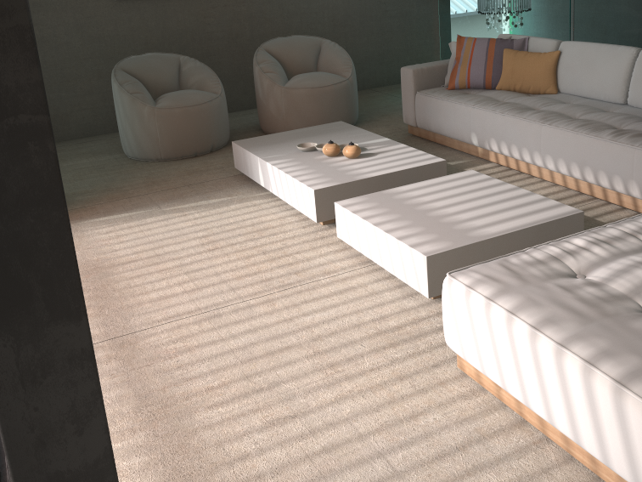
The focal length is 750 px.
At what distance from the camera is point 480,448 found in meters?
2.45

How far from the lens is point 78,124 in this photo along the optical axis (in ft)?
23.1

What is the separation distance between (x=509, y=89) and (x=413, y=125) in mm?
848

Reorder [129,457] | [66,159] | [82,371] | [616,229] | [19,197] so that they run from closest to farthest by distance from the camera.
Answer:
[19,197] → [82,371] → [129,457] → [616,229] → [66,159]

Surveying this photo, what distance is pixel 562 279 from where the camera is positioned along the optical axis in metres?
2.60

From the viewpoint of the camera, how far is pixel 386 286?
358 centimetres

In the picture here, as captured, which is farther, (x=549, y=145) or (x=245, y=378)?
(x=549, y=145)

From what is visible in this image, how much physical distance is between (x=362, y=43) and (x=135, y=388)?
587 cm

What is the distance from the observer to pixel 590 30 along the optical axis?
628 centimetres

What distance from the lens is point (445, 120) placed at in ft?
18.3

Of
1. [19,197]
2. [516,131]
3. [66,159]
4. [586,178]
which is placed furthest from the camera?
[66,159]

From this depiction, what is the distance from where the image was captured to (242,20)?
7391 mm

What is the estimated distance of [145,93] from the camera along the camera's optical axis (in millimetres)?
6004

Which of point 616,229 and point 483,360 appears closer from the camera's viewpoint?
point 483,360

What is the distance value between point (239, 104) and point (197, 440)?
5.45 metres

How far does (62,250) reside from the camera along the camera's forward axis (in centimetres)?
90

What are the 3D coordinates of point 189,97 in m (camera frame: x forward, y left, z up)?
(6.04, 1.07, 1.16)

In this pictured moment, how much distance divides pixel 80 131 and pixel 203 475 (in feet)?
17.4

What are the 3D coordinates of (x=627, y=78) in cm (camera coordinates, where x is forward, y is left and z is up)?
(483, -203, 107)

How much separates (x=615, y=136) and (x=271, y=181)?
2.12 meters

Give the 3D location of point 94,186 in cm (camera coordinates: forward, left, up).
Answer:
(555, 166, 40)

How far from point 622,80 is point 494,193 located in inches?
64.7

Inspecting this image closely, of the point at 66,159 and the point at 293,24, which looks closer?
the point at 66,159
